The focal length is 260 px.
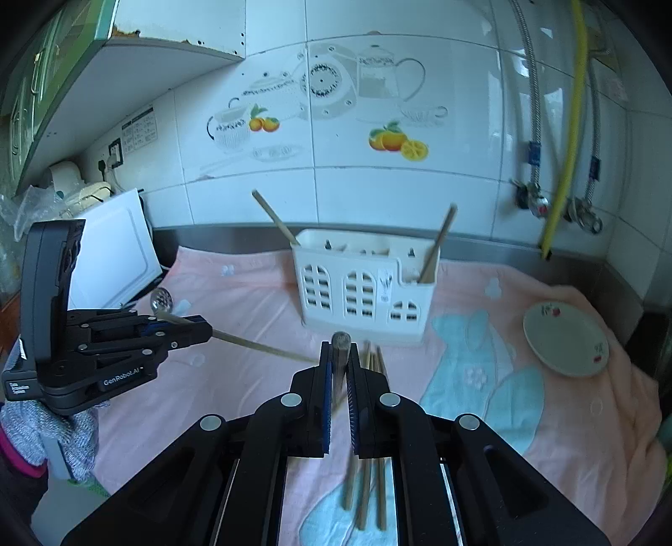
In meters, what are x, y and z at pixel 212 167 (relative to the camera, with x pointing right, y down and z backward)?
(-0.262, -0.253, -0.466)

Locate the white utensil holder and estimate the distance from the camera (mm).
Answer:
(361, 290), 332 mm

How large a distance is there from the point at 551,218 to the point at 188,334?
0.56 meters

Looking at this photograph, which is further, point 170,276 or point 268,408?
point 170,276

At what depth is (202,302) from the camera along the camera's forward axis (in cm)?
46.6

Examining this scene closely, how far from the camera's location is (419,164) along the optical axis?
38.0 cm

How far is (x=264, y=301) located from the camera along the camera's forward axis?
1.538ft

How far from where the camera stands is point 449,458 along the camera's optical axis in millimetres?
63

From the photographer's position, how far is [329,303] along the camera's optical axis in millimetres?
363

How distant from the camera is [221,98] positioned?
0.38m

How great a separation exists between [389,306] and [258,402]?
0.692 feet

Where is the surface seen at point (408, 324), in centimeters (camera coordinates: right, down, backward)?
(10.1, 5.3, -34.5)

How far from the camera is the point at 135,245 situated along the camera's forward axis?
0.47m

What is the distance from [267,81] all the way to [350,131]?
188 mm

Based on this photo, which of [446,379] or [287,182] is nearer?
[446,379]

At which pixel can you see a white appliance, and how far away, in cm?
(114, 252), 41.7 cm

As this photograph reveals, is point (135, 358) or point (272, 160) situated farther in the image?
point (272, 160)

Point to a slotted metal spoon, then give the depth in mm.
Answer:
[162, 299], 435 mm

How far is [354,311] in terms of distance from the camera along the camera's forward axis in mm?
354

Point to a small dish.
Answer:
(565, 340)

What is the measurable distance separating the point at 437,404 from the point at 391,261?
0.18 m
